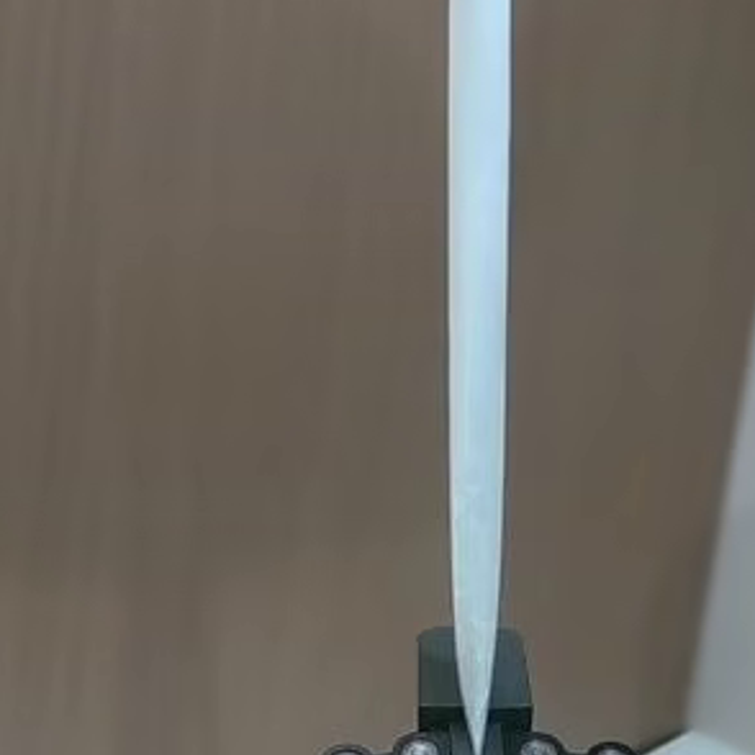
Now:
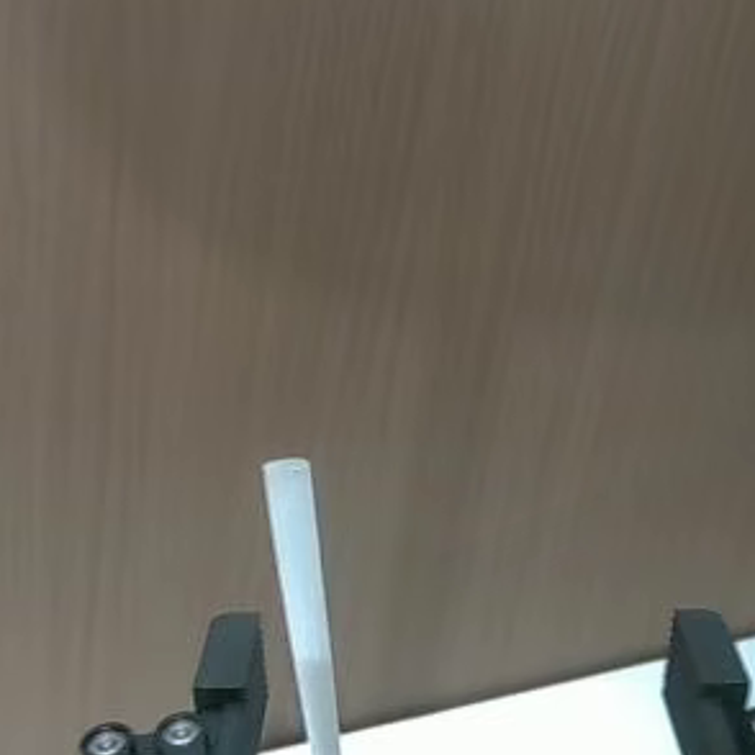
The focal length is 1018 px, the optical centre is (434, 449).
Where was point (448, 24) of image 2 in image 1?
[97, 275]
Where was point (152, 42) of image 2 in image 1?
out of view
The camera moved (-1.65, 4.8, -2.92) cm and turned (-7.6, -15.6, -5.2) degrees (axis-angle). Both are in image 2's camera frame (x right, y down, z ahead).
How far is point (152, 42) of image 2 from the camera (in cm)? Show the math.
Match in image 1: out of view, so can't triangulate
Depth by eye ≈ 31.9 cm
